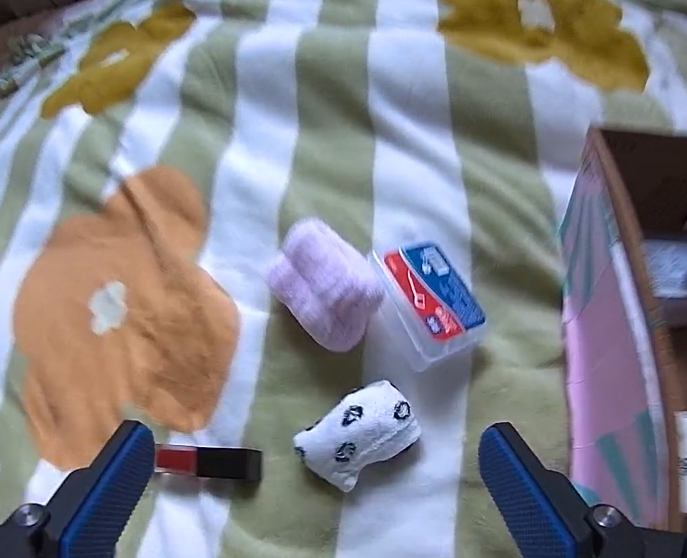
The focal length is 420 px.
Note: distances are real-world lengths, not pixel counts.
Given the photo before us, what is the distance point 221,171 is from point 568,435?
0.336 m

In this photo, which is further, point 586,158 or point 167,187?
point 167,187

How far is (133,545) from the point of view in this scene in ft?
0.694

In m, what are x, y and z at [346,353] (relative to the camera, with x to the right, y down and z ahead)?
(0.002, 0.047, 0.262)

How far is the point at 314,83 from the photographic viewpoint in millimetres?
361

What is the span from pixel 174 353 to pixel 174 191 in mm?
153

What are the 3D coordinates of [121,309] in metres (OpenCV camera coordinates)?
(-0.184, 0.023, 0.313)

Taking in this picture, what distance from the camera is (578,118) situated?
0.938 feet

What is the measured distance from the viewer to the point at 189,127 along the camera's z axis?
0.388 m

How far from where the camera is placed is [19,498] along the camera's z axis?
231 mm

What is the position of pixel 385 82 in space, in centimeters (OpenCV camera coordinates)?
(3.9, -17.3, 33.9)

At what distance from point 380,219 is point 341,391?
0.127 m

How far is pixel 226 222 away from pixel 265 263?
5.6 cm

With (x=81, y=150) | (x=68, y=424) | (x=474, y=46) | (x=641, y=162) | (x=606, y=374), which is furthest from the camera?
(x=81, y=150)

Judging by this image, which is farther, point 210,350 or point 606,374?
point 210,350

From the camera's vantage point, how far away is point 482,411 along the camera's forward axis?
0.235 m

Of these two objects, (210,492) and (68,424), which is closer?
(210,492)

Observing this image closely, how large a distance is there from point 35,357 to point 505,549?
1.324ft

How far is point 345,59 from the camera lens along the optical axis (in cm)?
35.1

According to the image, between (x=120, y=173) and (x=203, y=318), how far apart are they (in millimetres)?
206

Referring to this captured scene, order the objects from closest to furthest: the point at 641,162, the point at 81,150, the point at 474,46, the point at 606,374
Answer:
the point at 606,374, the point at 641,162, the point at 474,46, the point at 81,150

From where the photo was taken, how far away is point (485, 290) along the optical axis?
0.900 feet

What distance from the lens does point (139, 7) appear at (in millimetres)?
536
